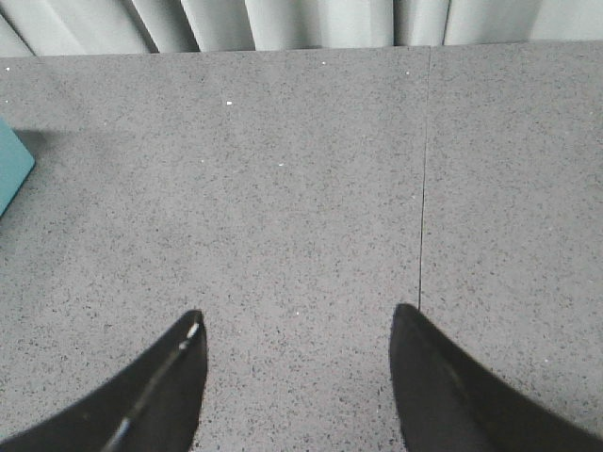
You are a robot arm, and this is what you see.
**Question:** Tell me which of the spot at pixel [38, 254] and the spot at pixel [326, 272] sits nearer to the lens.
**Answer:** spot at pixel [326, 272]

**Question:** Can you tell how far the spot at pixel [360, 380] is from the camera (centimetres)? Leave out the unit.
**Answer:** 37.2

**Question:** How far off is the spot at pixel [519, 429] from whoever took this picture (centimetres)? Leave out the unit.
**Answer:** 6.6

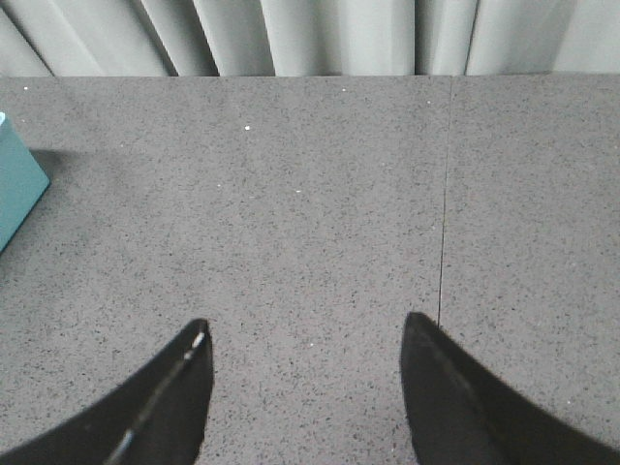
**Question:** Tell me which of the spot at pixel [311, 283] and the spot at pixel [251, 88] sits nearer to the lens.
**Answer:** spot at pixel [311, 283]

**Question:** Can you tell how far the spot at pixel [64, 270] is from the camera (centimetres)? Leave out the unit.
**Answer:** 50.3

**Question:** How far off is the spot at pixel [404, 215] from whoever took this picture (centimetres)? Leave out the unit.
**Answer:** 47.9

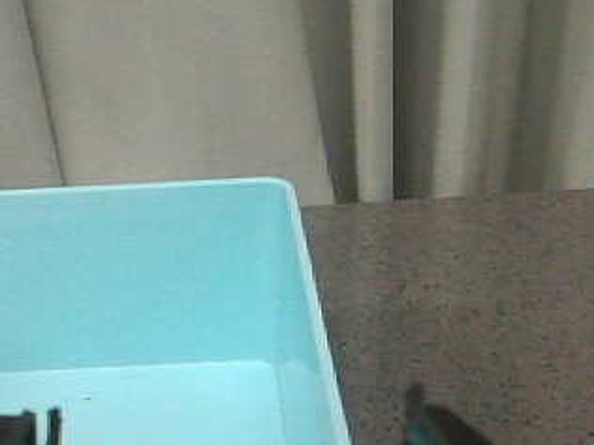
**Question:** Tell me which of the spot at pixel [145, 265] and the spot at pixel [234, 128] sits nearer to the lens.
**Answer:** spot at pixel [145, 265]

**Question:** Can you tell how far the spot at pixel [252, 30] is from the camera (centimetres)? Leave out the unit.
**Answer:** 61.3

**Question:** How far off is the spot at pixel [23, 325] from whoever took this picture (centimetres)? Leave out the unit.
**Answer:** 45.9

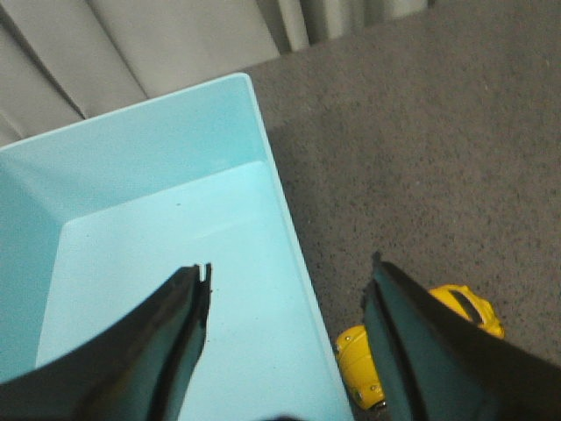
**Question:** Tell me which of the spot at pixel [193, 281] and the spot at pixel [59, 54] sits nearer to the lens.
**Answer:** spot at pixel [193, 281]

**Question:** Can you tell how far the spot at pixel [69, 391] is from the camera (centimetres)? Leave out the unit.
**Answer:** 6.3

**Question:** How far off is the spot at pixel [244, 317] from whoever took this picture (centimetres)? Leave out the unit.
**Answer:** 32.9

